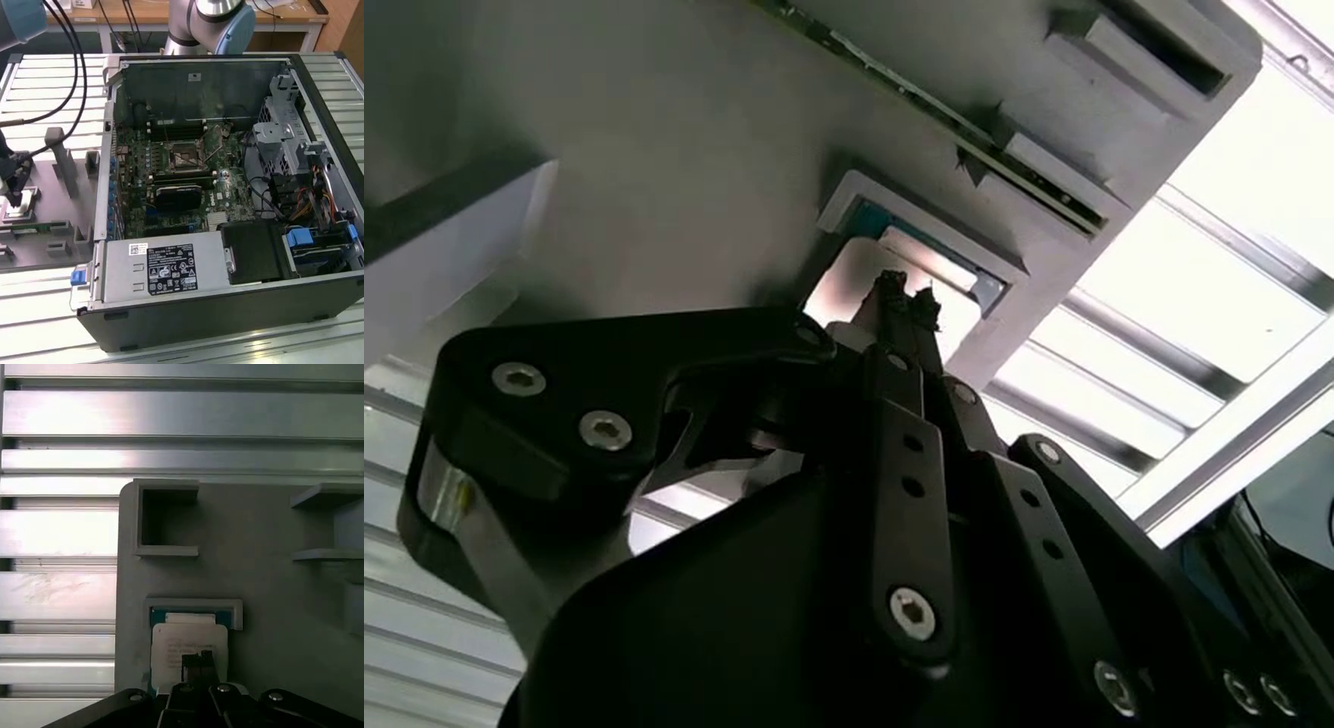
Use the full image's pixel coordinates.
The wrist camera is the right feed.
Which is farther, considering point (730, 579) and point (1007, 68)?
point (1007, 68)

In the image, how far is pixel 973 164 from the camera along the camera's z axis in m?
0.146

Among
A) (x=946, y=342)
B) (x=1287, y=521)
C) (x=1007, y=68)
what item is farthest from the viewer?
(x=1287, y=521)

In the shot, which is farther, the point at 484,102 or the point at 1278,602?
the point at 1278,602

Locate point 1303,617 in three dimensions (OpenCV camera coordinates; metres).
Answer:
(0.743, 0.418, 0.967)

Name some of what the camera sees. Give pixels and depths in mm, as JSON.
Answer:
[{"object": "shiny cpu", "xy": [853, 283], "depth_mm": 162}]

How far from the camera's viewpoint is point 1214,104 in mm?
125

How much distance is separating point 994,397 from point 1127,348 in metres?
0.046

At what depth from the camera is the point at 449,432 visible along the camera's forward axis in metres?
0.072

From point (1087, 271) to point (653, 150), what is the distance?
5.05 inches

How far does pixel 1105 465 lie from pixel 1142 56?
0.147m

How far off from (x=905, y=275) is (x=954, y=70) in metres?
0.051

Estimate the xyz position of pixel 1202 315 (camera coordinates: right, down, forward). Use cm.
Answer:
(11.2, -1.4, 18.7)

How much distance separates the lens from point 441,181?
13.3cm

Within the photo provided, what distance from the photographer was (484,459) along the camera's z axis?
0.071 m

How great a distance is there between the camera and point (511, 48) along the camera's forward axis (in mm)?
146

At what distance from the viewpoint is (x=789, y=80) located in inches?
5.81

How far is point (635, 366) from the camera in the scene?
88 millimetres
